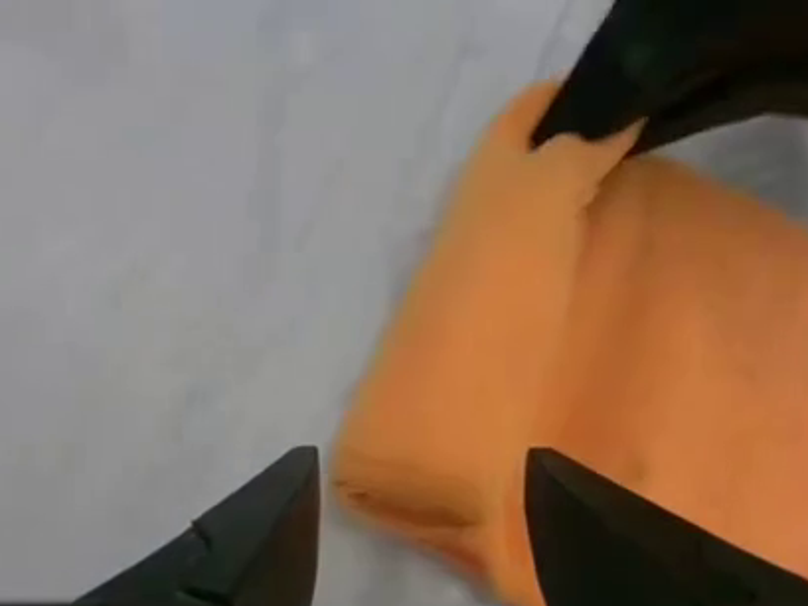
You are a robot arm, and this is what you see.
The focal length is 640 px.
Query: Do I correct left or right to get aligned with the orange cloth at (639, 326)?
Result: right
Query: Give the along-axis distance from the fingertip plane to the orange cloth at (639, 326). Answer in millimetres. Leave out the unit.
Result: 95
